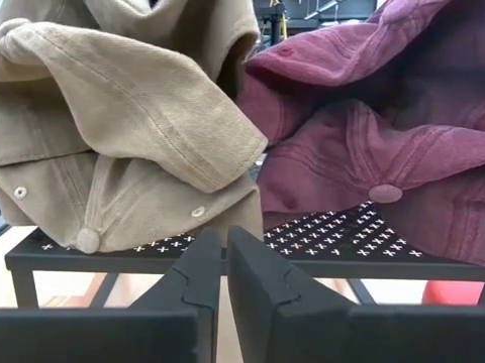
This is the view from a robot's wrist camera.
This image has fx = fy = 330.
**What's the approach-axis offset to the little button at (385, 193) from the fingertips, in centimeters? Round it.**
About 12 centimeters along the axis.

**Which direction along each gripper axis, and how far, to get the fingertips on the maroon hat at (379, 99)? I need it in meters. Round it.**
The hand-frame displacement from the fingertips to the maroon hat at (379, 99) is 0.14 meters to the right, 0.03 meters up and 0.18 meters forward.

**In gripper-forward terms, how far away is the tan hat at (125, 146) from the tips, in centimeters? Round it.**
Around 9 centimeters to go.

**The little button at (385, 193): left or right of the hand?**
Right, judging by the image.

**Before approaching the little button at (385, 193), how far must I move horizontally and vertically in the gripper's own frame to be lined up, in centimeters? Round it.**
You'd move 12 centimeters to the right and 3 centimeters down.

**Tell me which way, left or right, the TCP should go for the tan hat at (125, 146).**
The tan hat at (125, 146)? left.

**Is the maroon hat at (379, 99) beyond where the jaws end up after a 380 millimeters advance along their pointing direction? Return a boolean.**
false

